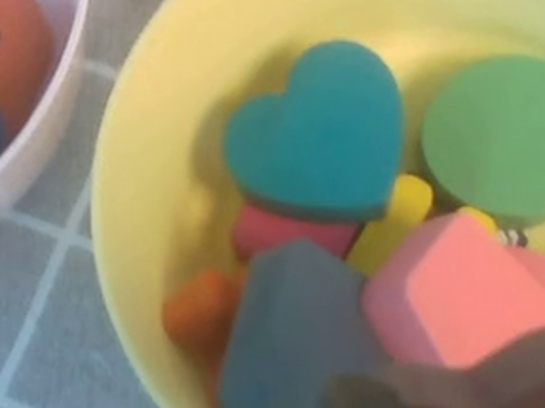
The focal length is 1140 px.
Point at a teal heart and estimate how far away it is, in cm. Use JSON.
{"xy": [321, 128], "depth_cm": 22.3}
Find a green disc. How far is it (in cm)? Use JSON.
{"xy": [511, 137], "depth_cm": 22.7}
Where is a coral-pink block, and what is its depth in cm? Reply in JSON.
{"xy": [454, 300], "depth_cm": 20.1}
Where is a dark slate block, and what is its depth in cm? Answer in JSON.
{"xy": [283, 336], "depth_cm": 20.2}
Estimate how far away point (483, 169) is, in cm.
22.6
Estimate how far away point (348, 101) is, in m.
0.22
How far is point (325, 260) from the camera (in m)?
0.21
